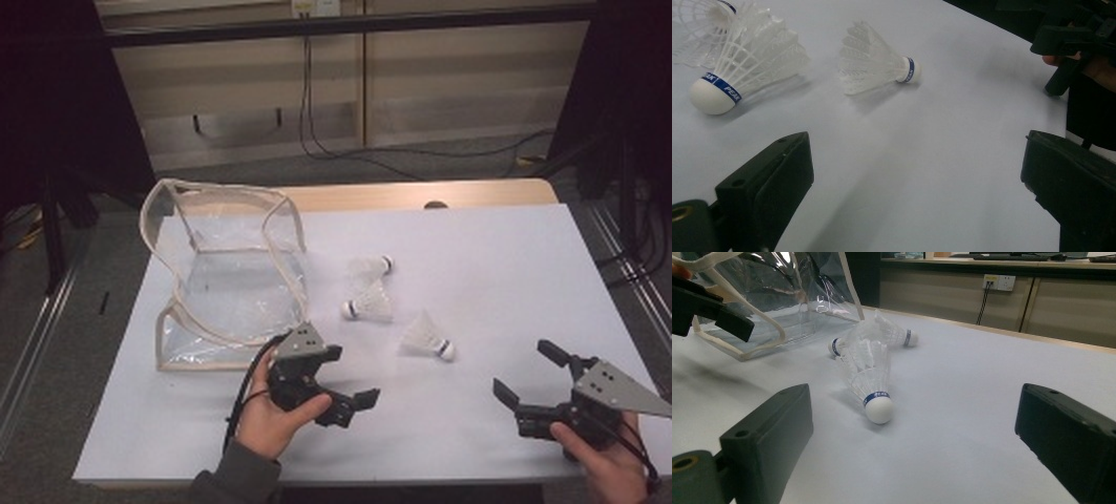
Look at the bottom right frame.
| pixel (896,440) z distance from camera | 0.191m |
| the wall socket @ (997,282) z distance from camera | 1.360m |
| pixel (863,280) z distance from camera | 1.307m |
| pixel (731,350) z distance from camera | 0.338m |
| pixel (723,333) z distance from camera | 0.416m |
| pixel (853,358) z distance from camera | 0.230m |
